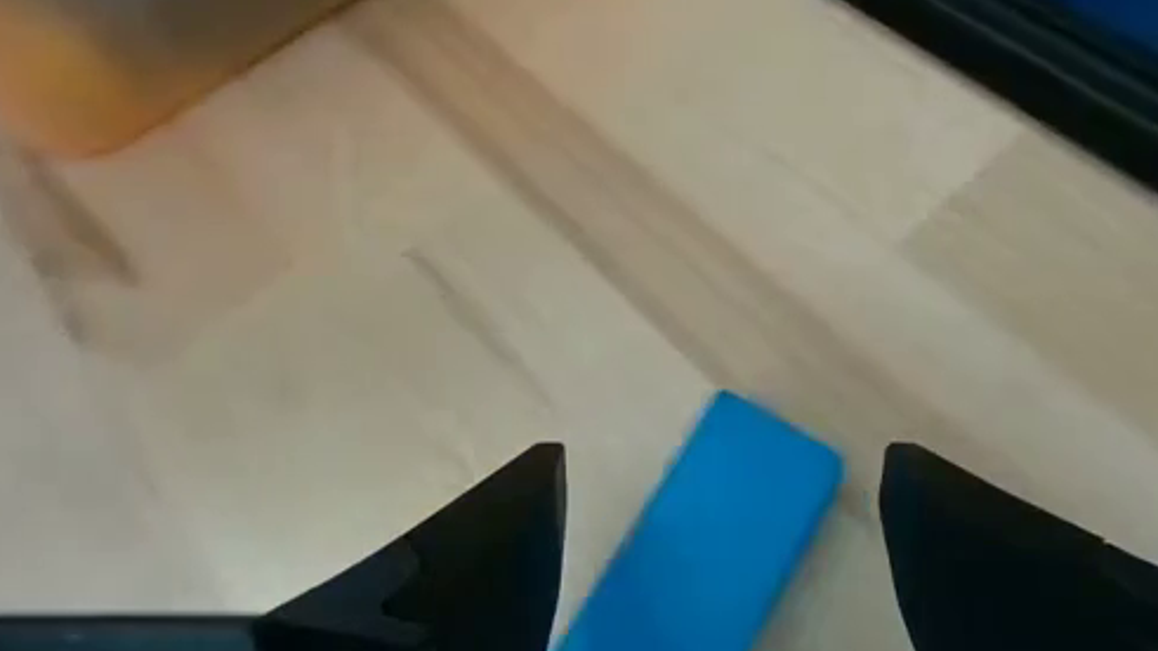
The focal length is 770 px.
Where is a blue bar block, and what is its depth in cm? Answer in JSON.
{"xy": [654, 649], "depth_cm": 11.3}
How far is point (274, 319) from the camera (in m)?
0.164
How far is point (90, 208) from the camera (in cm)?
18.4
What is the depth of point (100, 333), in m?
0.168
